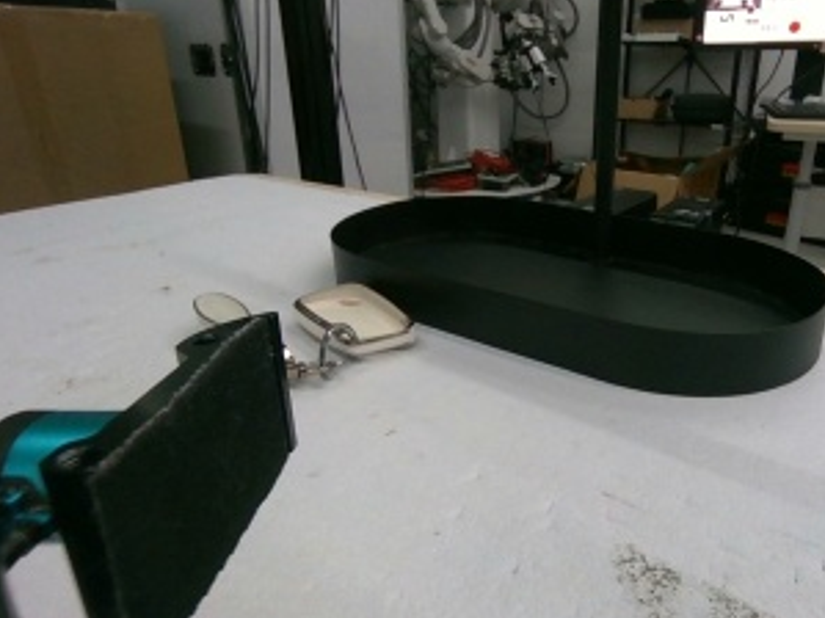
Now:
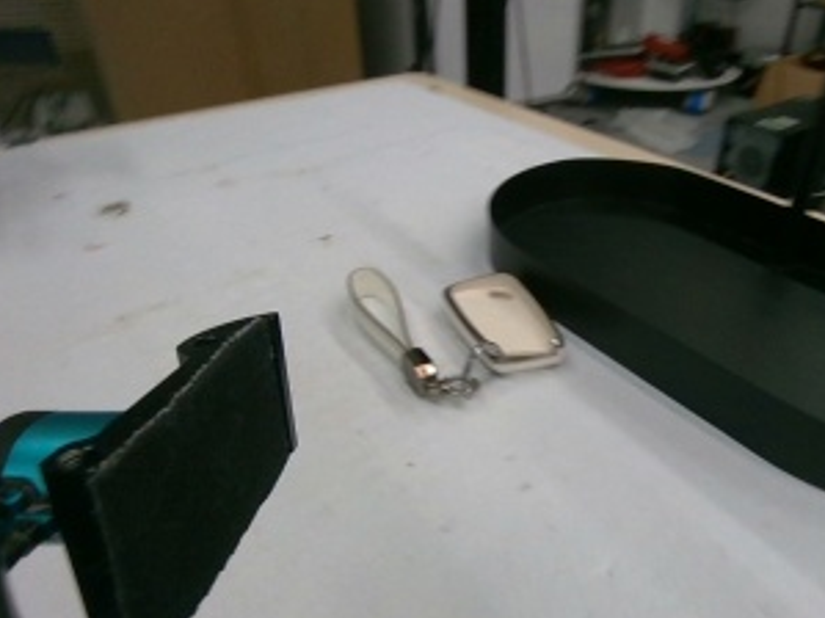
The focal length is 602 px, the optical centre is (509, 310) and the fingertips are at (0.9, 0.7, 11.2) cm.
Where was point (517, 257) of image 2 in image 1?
[364, 265]
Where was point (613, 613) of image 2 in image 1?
[486, 502]
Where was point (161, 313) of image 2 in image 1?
out of view
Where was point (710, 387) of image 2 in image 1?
[548, 331]
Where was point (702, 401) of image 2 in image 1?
[546, 350]
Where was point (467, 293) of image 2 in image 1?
[318, 303]
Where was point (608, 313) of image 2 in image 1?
[457, 299]
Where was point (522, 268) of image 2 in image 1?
[371, 275]
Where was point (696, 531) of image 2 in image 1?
[551, 435]
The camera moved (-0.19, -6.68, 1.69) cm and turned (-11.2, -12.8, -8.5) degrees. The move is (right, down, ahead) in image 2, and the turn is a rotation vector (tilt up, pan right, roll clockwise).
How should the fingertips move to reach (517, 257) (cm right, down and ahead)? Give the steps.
In image 1: (364, 265)
Lens distortion: small
Without the rotation = (364, 265) rotated by (11.2, 12.8, 8.5) degrees = (515, 135)
Disparity in y = 135 - 257 = -122 px
Pixels from centre = 135 - 310 = -175 px
Depth = (focal length * move down - pixels from centre * move ahead) / disparity = (602 * (-6.68) - (-175) * 1.69) / (-122) = (-4021.36 - (-295.75)) / (-122) = -3725.61 / (-122) = 30.5 cm
Right of the camera = (x - centre x) * depth / focal length = (517 - 509) * 30.5 / 602 = 0.4 cm
Down from the camera = (y - centre y) * depth / focal length = (257 - 310) * 30.5 / 602 = -2.7 cm
Offset = (right, down, depth) - fingertips = (0.4, -2.7, 30.5) - (0.9, 0.7, 11.2) = (-0.5, -3.4, 19.3) cm
Between the fingers? no
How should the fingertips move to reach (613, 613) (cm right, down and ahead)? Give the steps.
In image 1: (486, 502)
Lens distortion: small
Without the rotation = (486, 502) rotated by (11.2, 12.8, 8.5) degrees = (601, 384)
Disparity in y = 384 - 613 = -229 px
Pixels from centre = 384 - 310 = 74 px
Depth = (focal length * move down - pixels from centre * move ahead) / disparity = (602 * (-6.68) - 74 * 1.69) / (-229) = (-4021.36 - 125.06) / (-229) = -4146.42 / (-229) = 18.1 cm
Right of the camera = (x - centre x) * depth / focal length = (613 - 509) * 18.1 / 602 = 3.1 cm
Down from the camera = (y - centre y) * depth / focal length = (613 - 310) * 18.1 / 602 = 9.1 cm
Offset = (right, down, depth) - fingertips = (3.1, 9.1, 18.1) - (0.9, 0.7, 11.2) = (2.2, 8.4, 6.9) cm
Between the fingers? no
